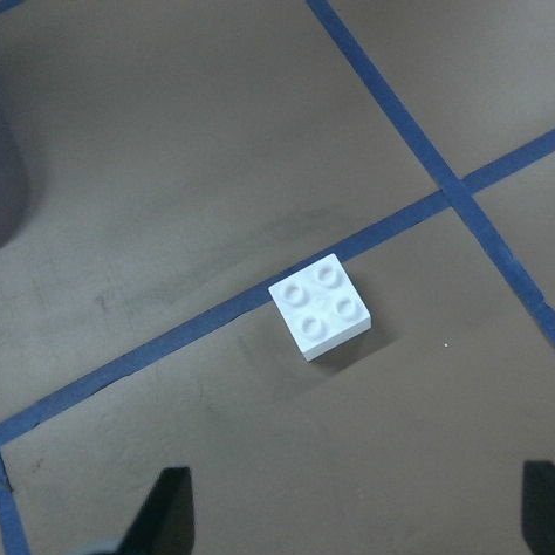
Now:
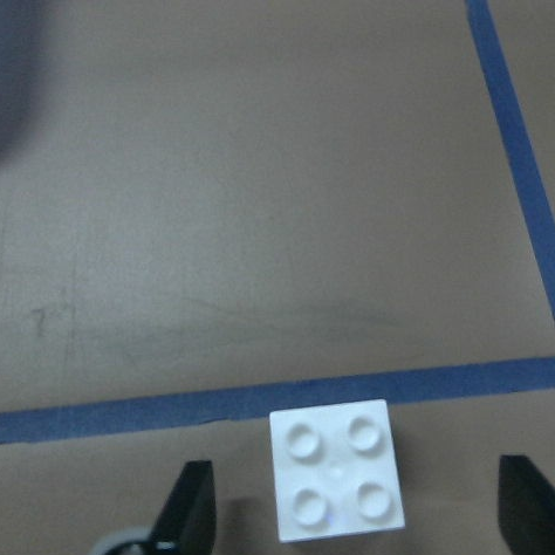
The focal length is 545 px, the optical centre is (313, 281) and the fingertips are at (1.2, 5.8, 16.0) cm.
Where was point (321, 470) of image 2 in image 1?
[310, 305]
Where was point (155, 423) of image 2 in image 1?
[202, 331]
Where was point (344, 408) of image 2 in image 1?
[311, 266]
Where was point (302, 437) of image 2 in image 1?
[293, 292]
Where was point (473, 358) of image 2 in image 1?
[384, 214]
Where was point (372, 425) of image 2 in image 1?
[331, 269]
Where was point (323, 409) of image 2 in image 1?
[299, 272]
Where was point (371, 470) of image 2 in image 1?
[339, 293]
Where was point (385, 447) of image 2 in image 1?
[343, 278]
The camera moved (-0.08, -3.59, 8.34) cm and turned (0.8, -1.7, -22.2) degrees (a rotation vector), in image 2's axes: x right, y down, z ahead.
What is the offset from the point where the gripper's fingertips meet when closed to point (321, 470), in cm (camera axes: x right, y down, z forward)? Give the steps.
In image 1: (310, 305)
Lens distortion: small
With the camera's turn undone = (310, 305) rotated by (-0.8, 1.7, 22.2) degrees = (315, 313)
Shift in y = 313 - 470 = -157 px
Pixels from centre = 313 - 281 = 32 px
Depth = (focal length × move down - pixels from centre × move ahead) / shift = (545 × (-3.59) - 32 × 8.34) / (-157) = (-1956.55 - 266.88) / (-157) = -2223.43 / (-157) = 14.2 cm
Right of the camera = (x - centre x) × depth / focal length = (321 - 313) × 14.2 / 545 = 0.2 cm
Down from the camera = (y - centre y) × depth / focal length = (470 - 281) × 14.2 / 545 = 4.9 cm
Offset = (right, down, depth) - fingertips = (0.2, 4.9, 14.2) - (1.2, 5.8, 16.0) = (-1.0, -0.9, -1.8) cm
Between the fingers? maybe
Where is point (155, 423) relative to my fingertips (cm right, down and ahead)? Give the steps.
In image 1: (202, 331)
Lens distortion: small
With the camera's turn undone = (202, 331) rotated by (-0.8, 1.7, 22.2) degrees = (206, 296)
Shift in y = 296 - 423 = -127 px
Pixels from centre = 296 - 281 = 15 px
Depth = (focal length × move down - pixels from centre × move ahead) / shift = (545 × (-3.59) - 15 × 8.34) / (-127) = (-1956.55 - 125.1) / (-127) = -2081.65 / (-127) = 16.4 cm
Right of the camera = (x - centre x) × depth / focal length = (155 - 313) × 16.4 / 545 = -4.8 cm
Down from the camera = (y - centre y) × depth / focal length = (423 - 281) × 16.4 / 545 = 4.3 cm
Offset = (right, down, depth) - fingertips = (-4.8, 4.3, 16.4) - (1.2, 5.8, 16.0) = (-6.0, -1.5, 0.4) cm
Between the fingers? no
